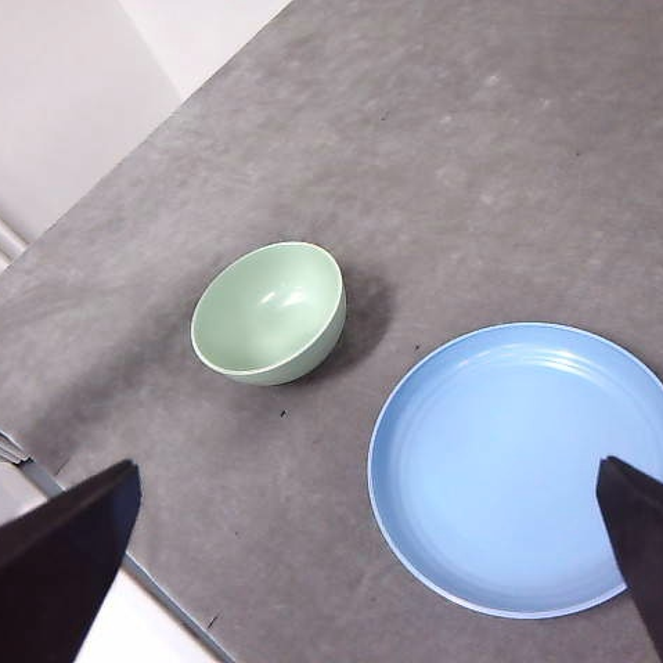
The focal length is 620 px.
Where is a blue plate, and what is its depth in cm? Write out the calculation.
Position in the image: (493, 435)
Edges: (439, 593), (608, 340)
Size in pixels = √((608 - 439)² + (593 - 340)²) = 304 px
True size ≈ 19.8 cm
Depth = focal length · true size / size in pixels = 620 · 19.8 / 304 = 40.4 cm
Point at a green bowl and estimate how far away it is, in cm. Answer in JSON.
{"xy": [269, 317], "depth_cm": 57.9}
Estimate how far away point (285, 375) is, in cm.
48.4
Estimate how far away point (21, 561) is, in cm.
8.8
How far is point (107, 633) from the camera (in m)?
0.44
